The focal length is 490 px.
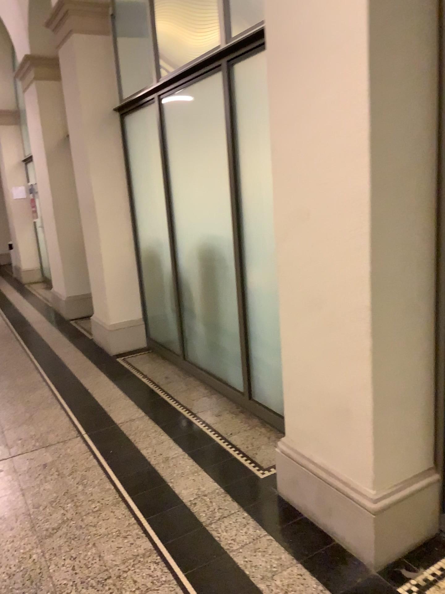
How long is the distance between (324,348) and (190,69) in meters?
2.09

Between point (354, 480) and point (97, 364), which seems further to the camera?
point (97, 364)

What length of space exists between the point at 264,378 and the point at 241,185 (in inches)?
45.7

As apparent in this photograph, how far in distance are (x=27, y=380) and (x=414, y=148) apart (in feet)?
11.5

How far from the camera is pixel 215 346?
351 centimetres

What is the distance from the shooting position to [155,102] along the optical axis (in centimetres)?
371

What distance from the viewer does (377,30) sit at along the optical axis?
157cm

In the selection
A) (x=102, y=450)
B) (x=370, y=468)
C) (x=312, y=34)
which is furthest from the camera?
(x=102, y=450)

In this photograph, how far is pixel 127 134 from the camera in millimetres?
4426

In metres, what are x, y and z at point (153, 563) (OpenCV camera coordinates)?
(-0.27, 1.09, 1.97)

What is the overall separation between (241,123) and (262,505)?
6.60 ft

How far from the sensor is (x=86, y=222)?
14.6 ft

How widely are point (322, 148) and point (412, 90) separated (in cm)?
35

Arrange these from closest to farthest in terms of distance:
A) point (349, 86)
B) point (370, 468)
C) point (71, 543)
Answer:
point (349, 86) → point (370, 468) → point (71, 543)

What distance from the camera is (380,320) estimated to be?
175cm

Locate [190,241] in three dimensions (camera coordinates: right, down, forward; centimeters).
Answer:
(-23, -36, 361)

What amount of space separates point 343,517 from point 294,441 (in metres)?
0.38

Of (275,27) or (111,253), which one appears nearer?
(275,27)

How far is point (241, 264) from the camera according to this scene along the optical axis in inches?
120

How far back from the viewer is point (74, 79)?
419 centimetres

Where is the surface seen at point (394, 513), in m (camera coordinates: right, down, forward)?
(0.66, 0.85, 1.90)

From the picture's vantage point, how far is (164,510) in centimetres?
229

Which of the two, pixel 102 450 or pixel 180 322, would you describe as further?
pixel 180 322
